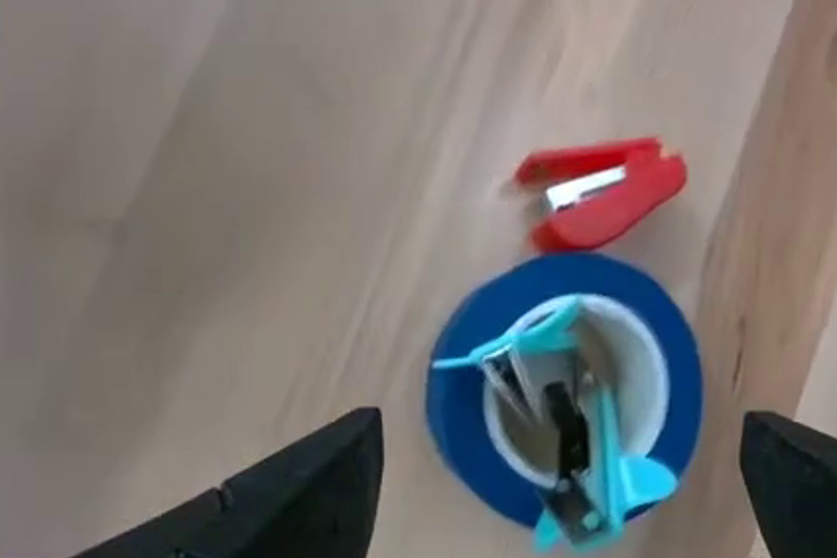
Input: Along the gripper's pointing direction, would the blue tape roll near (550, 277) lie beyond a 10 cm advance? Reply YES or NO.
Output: NO
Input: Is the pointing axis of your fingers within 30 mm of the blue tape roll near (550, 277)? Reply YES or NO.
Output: YES
